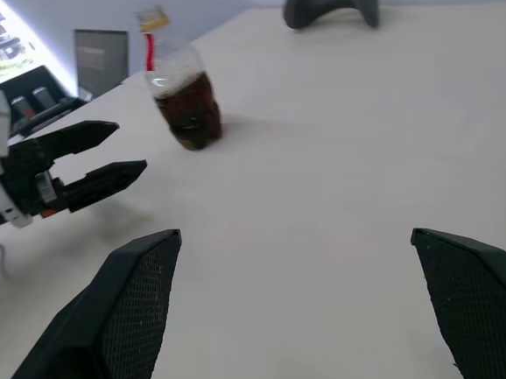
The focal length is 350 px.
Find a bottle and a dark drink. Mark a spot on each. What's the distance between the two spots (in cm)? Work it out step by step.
Bottle: at (177, 78), depth ≈ 36.3 cm
Dark drink: at (191, 108), depth ≈ 38.3 cm
Offset across the image ≈ 2.9 cm
Depth offset = 38.3 - 36.3 = 2.0 cm
Total distance = sqrt(offset across the image^2 + depth offset^2) = sqrt(2.9^2 + 2.0^2) = 3.5 cm
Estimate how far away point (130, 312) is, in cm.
6.5
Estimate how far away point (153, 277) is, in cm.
7.8
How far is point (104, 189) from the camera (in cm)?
31.2
